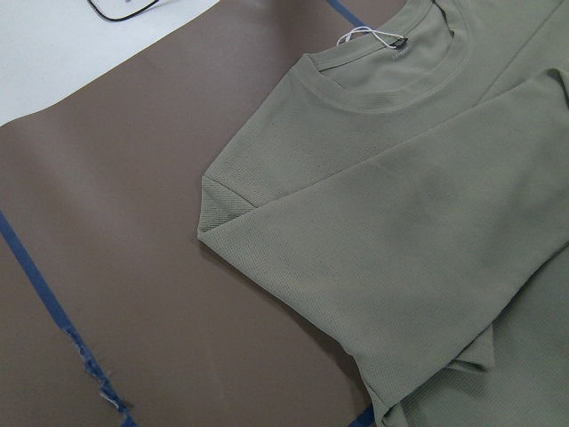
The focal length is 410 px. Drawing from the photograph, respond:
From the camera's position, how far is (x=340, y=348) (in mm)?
322

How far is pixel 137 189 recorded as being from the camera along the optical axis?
0.37m

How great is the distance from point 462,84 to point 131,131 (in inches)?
12.88

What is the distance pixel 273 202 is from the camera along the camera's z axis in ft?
1.20

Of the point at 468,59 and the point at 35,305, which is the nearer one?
the point at 35,305

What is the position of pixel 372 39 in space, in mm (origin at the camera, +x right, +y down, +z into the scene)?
(91, -184, 431)

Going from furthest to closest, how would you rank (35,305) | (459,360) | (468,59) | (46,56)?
1. (46,56)
2. (468,59)
3. (35,305)
4. (459,360)

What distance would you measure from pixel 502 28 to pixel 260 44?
256mm

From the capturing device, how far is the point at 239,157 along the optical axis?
38.2 cm

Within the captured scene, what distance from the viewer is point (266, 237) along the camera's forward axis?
0.35m

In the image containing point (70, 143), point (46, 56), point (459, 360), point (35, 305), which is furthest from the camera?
point (46, 56)

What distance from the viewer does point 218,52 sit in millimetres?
429

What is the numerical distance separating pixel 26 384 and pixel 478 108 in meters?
0.45

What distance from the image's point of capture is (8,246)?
0.35m

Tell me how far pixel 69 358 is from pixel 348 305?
8.69 inches

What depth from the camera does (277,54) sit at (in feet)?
1.40

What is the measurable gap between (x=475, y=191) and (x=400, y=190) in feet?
0.21

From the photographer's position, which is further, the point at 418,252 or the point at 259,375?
the point at 418,252

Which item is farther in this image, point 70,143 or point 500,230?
point 70,143

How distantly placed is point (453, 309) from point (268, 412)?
161 mm

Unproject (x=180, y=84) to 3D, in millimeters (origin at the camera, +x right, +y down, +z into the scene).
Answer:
(-104, -132, 414)

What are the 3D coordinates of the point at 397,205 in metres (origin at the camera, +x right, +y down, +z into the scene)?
(0.098, -0.009, 0.360)

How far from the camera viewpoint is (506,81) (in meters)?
0.41
